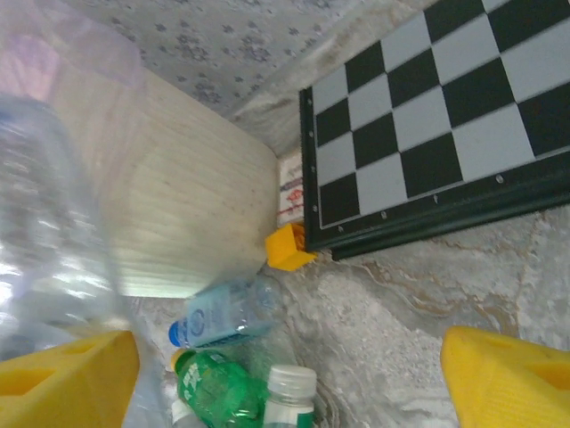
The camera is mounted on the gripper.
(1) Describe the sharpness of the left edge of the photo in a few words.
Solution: Blurry and out of focus.
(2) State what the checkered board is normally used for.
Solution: It is normally used for playing board games such as chess or checkers.
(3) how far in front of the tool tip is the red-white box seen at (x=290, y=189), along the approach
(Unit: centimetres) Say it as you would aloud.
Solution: Twenty-eight centimetres
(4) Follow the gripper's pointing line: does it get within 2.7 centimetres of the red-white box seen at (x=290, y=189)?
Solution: No
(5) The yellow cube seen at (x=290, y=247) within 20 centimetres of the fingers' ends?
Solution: No
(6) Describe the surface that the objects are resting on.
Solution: The objects rest on a grey, marbled, stone-like surface with brownish veins.
